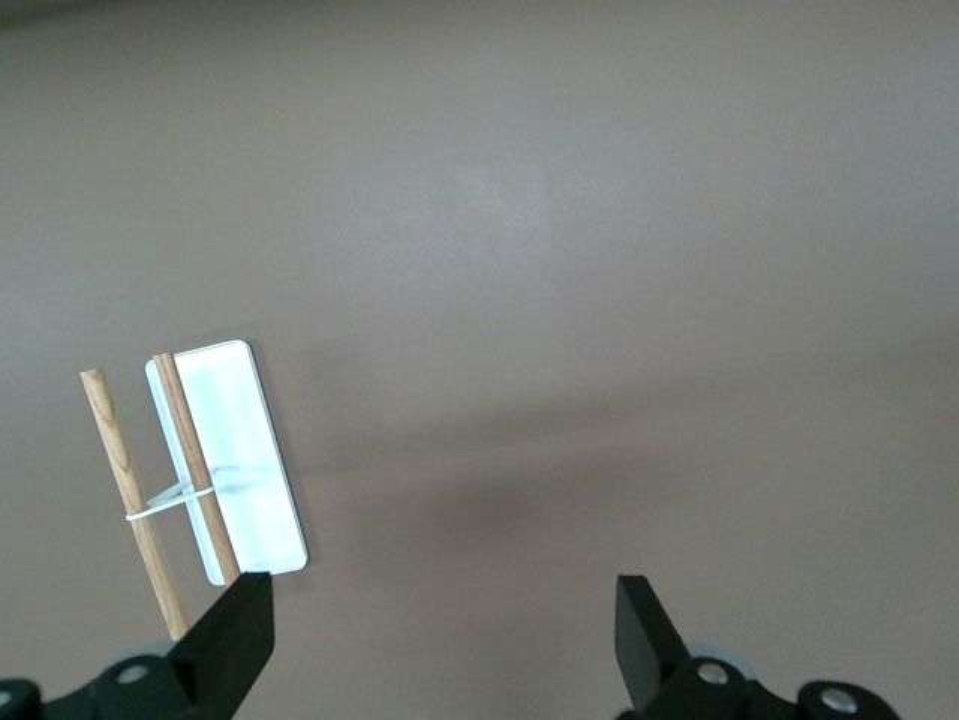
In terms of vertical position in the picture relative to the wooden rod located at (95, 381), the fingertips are further down.
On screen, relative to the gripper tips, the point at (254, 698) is lower.
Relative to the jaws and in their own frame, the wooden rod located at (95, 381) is 289 millimetres left, 26 millimetres up and 280 millimetres forward.
